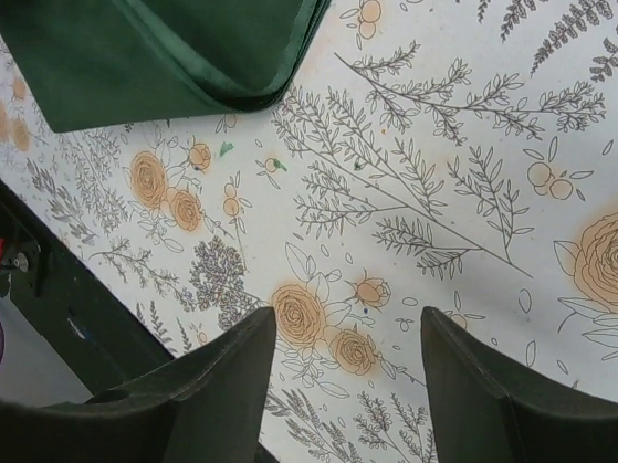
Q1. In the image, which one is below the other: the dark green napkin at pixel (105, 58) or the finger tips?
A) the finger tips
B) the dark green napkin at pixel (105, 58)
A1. A

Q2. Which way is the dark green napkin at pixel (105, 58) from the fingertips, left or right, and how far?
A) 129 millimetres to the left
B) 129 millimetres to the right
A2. A

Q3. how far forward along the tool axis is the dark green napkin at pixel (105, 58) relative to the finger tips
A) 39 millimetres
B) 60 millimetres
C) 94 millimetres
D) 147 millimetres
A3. D

